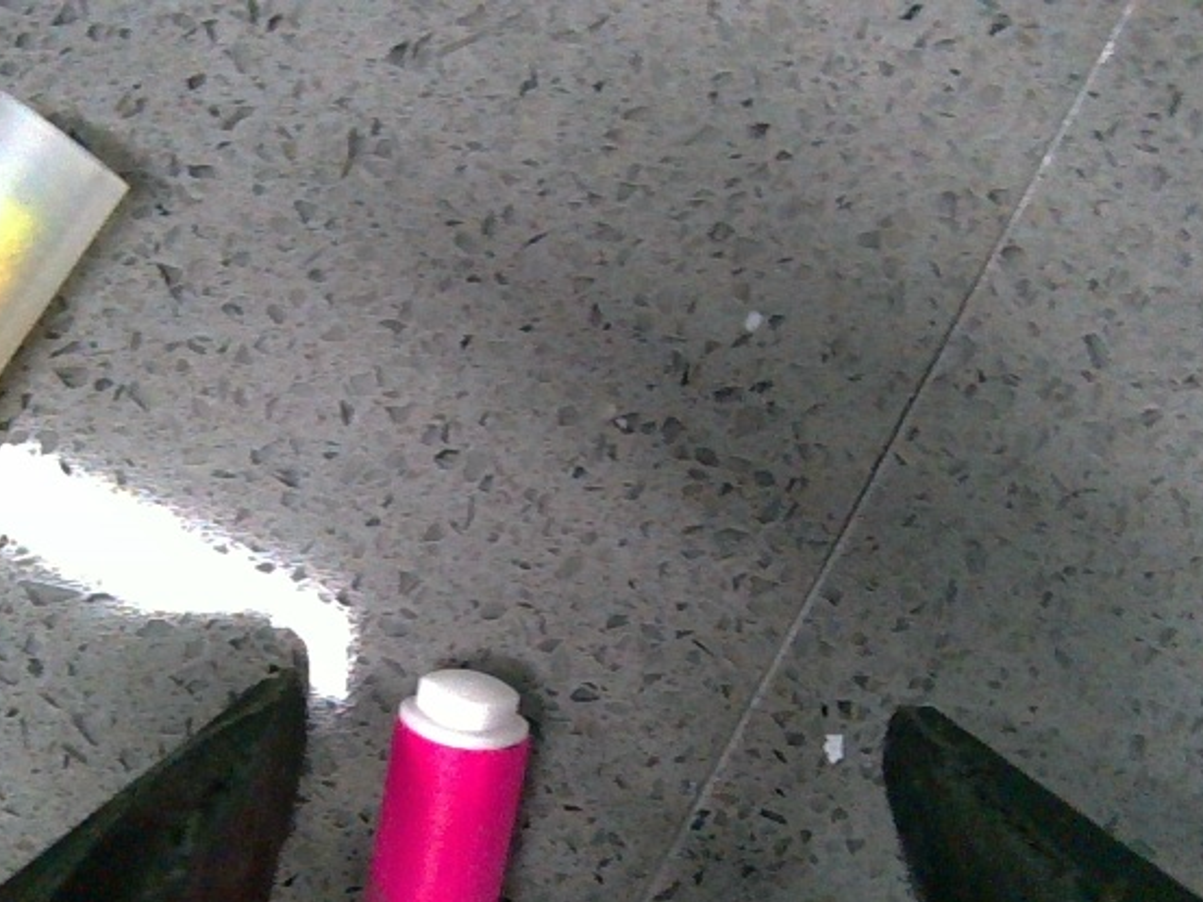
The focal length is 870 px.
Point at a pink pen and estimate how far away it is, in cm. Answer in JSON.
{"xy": [440, 872], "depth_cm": 9.3}
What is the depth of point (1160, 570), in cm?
11.6
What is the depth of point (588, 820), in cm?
10.7
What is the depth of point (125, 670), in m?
0.10
